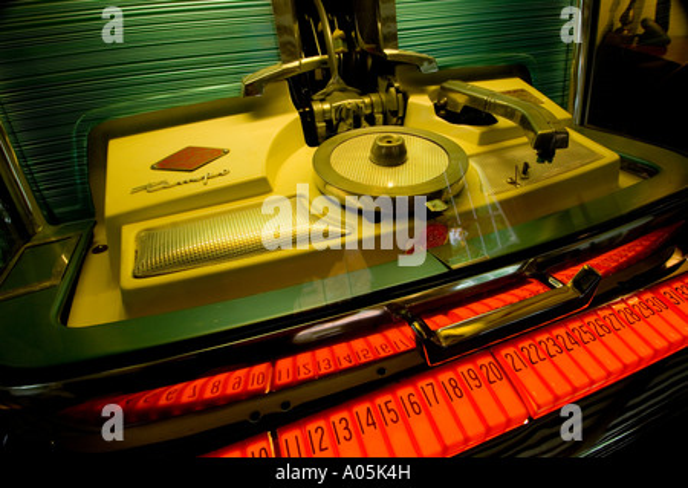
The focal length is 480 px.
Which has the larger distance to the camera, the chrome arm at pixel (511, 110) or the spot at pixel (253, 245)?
chrome arm at pixel (511, 110)
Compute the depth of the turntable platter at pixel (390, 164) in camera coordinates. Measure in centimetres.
52.0
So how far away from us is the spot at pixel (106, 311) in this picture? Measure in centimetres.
48.1
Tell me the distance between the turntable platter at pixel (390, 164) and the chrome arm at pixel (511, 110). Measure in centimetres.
16.9
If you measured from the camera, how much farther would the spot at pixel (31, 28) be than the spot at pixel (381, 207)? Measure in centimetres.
12.8
